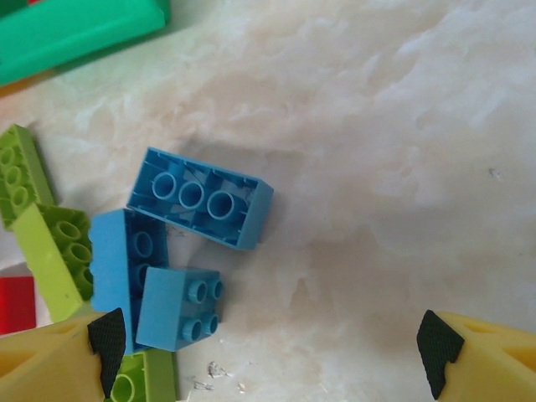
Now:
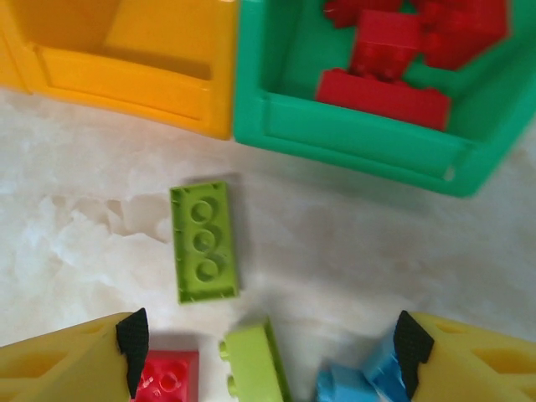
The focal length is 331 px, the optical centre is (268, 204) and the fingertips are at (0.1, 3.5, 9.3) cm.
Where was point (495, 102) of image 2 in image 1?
out of view
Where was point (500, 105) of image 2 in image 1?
out of view
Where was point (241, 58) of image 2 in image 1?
out of view
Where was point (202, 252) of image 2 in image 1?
[13, 183]
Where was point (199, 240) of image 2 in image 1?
[10, 175]
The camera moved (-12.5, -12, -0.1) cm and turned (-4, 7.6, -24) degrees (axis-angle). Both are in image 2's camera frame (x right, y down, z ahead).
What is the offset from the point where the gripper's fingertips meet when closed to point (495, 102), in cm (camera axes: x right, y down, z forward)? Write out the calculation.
Same point in image 1: out of view, so can't triangulate
Depth by eye ≈ 14.2 cm
Right of the camera ≈ 9.9 cm
Down from the camera ≈ -4.4 cm
From the fingertips = (right, down, depth) - fingertips = (9.9, -4.4, 14.2) - (0.1, 3.5, 9.3) = (9.8, -7.9, 4.9) cm
Between the fingers? no
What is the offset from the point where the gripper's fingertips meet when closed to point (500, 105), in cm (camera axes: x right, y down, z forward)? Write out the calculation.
Same point in image 1: out of view, so can't triangulate
Depth by eye ≈ 13.7 cm
Right of the camera ≈ 9.8 cm
Down from the camera ≈ -4.2 cm
From the fingertips = (right, down, depth) - fingertips = (9.8, -4.2, 13.7) - (0.1, 3.5, 9.3) = (9.7, -7.7, 4.4) cm
Between the fingers? no
